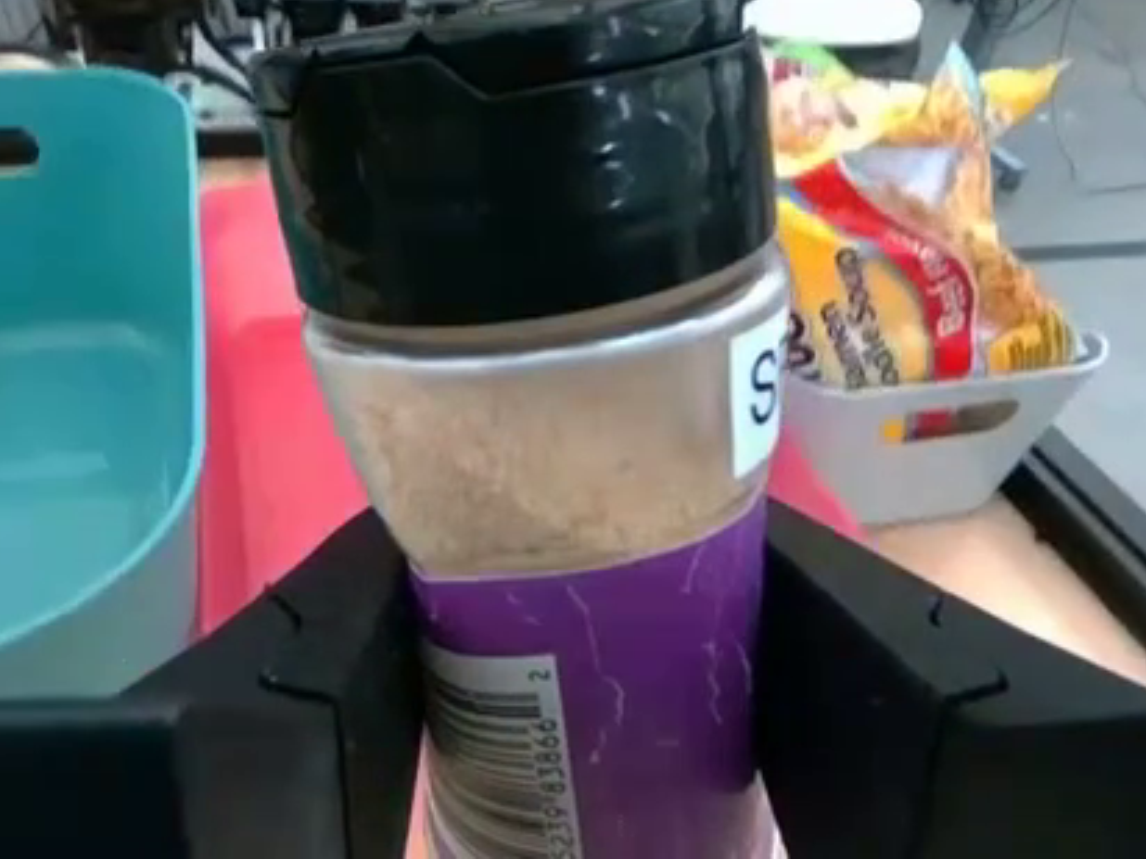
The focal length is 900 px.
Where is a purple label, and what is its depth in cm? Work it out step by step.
Pixel: (593, 760)
Opposite edges: (431, 685), (748, 679)
Size in the image = √((748 − 431)² + (685 − 679)²) = 317 px
True size ≈ 2.9 cm
Depth = focal length × true size / size in the image = 900 × 2.9 / 317 = 8.2 cm
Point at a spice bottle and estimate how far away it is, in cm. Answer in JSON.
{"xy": [524, 187], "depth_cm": 6.0}
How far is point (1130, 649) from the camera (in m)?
0.320
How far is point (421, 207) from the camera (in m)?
0.062
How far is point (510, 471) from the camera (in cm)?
6.8
